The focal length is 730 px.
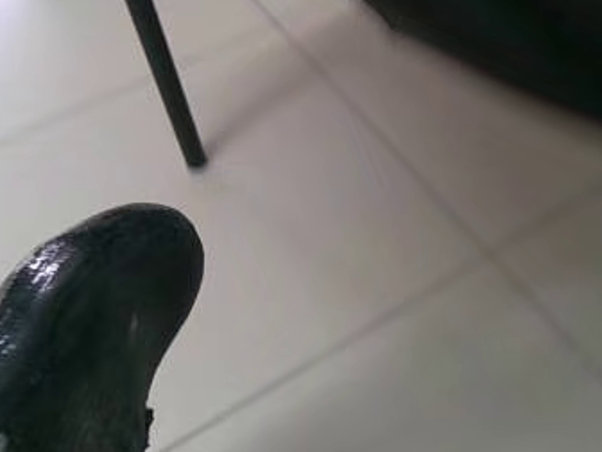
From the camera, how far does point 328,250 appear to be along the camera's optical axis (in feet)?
2.829

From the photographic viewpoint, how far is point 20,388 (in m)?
0.066

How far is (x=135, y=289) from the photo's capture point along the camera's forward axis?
0.278ft

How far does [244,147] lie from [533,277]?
395mm

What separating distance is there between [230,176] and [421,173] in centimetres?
24.2

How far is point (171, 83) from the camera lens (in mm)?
815

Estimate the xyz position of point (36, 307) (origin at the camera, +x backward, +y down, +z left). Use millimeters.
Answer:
(-71, 8, 25)

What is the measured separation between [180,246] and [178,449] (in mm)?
760

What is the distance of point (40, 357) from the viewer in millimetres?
68

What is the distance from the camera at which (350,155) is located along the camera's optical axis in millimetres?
928

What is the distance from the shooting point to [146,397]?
3.60 inches

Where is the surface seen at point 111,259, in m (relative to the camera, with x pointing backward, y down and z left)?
(-0.081, 0.003, 0.021)

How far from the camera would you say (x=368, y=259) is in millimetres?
857

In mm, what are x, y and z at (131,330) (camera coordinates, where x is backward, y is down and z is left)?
(-84, 12, 19)

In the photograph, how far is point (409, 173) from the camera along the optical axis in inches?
35.67

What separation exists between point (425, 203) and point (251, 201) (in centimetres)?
21.3
